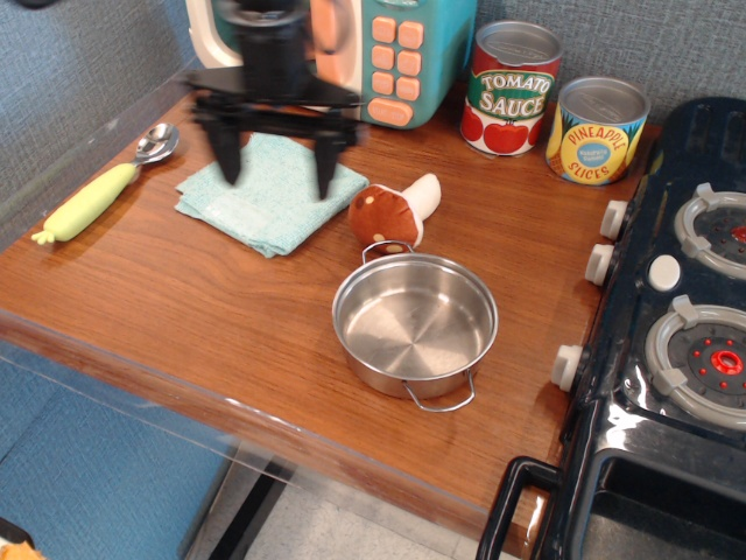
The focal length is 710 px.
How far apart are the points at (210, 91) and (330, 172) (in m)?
0.08
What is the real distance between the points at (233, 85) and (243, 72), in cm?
1.7
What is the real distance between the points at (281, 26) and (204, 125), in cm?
8.2
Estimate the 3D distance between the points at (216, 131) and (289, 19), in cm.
8.4
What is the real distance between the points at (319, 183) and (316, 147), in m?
0.03
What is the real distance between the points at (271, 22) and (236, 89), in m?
0.05
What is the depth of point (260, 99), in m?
0.38
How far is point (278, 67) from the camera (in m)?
0.37
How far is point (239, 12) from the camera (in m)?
0.35
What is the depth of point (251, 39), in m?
0.36
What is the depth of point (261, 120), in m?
0.40
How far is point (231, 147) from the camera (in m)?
0.42
